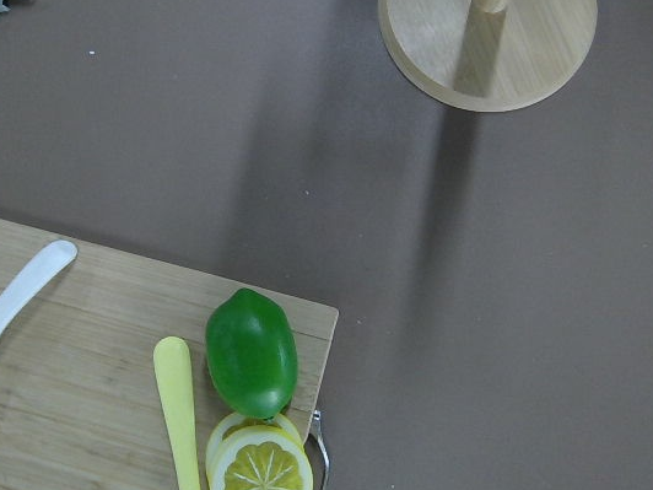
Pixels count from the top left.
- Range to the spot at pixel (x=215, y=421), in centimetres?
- 34.4cm
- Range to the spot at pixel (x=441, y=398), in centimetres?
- 36.1cm
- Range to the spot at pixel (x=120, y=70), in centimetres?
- 39.0cm
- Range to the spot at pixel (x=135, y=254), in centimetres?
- 37.3cm
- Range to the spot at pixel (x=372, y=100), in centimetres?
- 38.8cm
